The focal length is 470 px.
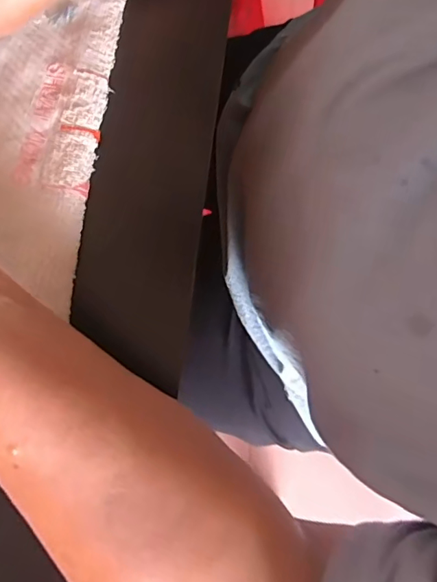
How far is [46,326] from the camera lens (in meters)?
0.22

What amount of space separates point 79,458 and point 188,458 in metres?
0.05

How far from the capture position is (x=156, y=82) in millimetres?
353

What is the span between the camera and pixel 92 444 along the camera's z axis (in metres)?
0.22

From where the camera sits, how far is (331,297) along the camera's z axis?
265 mm

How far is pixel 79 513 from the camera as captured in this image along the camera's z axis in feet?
0.72

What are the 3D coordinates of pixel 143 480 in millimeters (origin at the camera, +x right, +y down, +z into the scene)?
(-35, 71, 226)

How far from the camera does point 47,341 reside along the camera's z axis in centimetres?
21.7

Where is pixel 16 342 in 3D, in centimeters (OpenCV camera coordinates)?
(-8.7, 1.8, 20.4)

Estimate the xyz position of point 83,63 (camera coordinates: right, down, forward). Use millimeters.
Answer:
(-84, -140, 254)

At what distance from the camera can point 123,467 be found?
0.22m

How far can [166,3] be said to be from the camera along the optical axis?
317 mm

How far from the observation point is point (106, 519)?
222 mm
